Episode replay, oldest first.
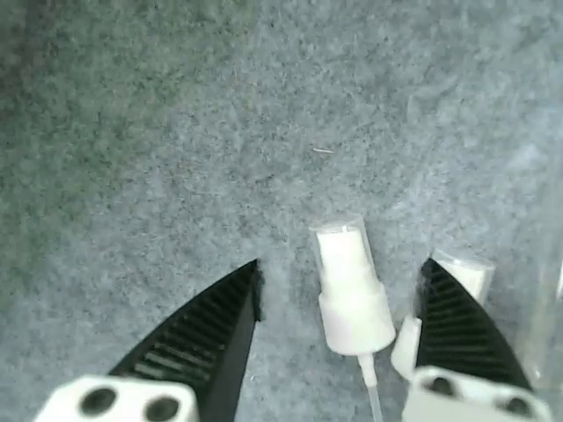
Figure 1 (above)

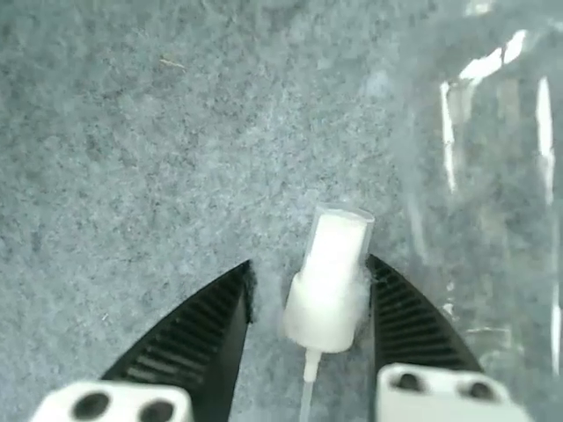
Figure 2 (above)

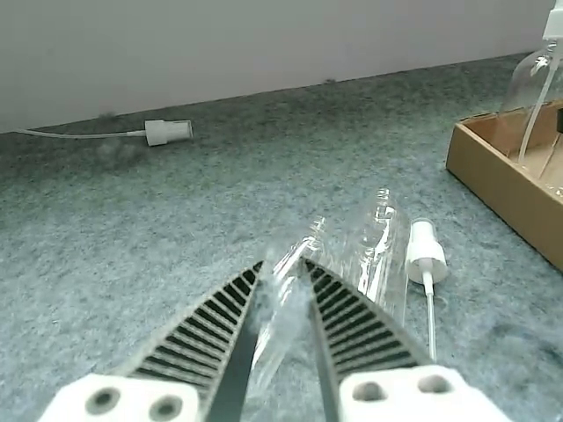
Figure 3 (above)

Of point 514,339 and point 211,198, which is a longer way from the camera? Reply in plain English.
Point 211,198, by depth.
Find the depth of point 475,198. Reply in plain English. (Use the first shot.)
Depth: 4.9 inches.
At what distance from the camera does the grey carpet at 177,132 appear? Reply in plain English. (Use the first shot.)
Maybe 5.5 inches.
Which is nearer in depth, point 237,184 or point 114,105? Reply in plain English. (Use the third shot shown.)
Point 237,184 is nearer.
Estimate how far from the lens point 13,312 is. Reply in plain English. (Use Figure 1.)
That's 7.0 inches.
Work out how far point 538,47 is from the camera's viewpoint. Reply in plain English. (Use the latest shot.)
20.0 inches from the camera.
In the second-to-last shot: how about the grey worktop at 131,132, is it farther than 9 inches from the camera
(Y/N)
N
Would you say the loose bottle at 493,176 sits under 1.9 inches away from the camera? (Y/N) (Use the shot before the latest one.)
N
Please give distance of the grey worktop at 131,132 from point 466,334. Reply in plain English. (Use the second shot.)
approx 5.0 inches
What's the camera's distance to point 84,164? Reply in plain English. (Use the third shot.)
Somewhere near 13.6 inches.
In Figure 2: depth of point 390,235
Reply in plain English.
Estimated at 4.9 inches.
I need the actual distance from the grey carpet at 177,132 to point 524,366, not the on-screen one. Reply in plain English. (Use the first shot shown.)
About 5.6 inches, straight-line.
